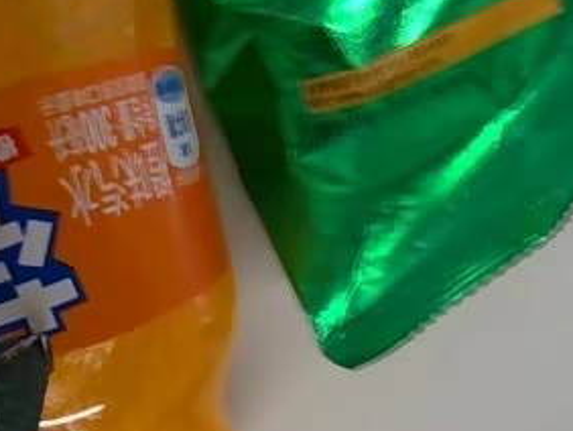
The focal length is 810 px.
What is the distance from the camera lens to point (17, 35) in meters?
0.102

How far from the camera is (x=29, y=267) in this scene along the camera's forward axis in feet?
0.341

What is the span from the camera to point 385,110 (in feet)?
0.447

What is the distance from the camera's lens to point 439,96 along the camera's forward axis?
0.466 feet

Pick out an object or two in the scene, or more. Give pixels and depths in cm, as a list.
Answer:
- orange soda bottle (23,279): 10.4 cm
- green snack packet (448,37): 13.9 cm

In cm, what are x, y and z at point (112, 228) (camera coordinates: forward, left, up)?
(11.1, 2.4, -0.2)

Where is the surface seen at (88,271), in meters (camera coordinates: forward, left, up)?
(0.108, 0.027, -0.008)

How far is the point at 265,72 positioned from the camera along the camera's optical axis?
130 millimetres

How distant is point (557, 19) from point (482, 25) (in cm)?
1.9

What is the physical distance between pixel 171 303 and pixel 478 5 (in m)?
0.073

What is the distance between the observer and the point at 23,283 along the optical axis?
4.09 inches

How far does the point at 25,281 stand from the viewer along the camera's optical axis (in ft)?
0.341

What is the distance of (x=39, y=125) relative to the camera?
4.07 inches

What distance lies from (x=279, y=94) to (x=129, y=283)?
0.040 m
